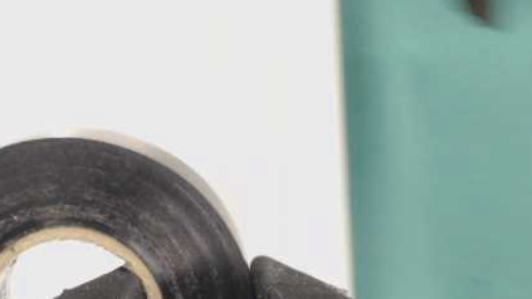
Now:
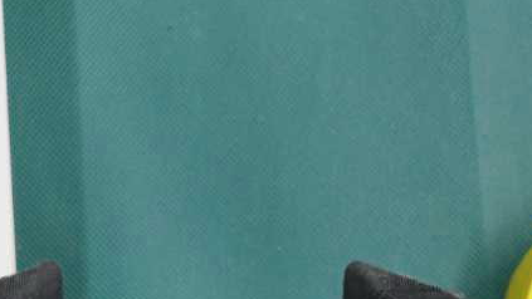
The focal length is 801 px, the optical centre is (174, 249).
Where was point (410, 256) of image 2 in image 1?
out of view
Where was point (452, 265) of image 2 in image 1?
out of view
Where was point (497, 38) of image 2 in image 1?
out of view
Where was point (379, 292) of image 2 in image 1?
on the gripper
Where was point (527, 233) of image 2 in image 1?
out of view
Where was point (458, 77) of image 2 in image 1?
out of view
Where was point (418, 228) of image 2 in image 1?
out of view
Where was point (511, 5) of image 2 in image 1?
out of view
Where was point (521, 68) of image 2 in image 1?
out of view
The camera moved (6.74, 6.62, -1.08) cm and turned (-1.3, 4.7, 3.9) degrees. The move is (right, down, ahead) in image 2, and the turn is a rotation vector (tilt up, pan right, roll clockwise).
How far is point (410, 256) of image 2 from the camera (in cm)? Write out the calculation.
Match in image 1: out of view, so can't triangulate
Depth ~ 23.6 cm
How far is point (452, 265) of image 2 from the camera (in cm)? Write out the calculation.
Match in image 1: out of view, so can't triangulate
Depth ~ 23.6 cm
